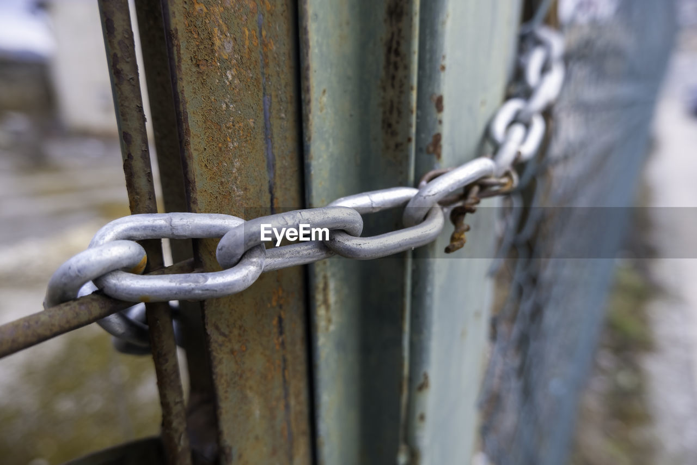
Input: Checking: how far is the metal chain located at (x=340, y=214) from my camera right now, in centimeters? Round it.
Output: Maybe 18 cm.
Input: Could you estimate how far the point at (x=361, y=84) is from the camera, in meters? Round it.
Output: It's 0.25 m away.
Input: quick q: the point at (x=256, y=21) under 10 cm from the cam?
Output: no
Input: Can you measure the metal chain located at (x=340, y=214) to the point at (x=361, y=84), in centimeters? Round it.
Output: Looks like 9 cm.
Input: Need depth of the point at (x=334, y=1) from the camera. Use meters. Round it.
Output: It's about 0.22 m away.
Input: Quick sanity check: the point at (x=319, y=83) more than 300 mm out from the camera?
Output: no
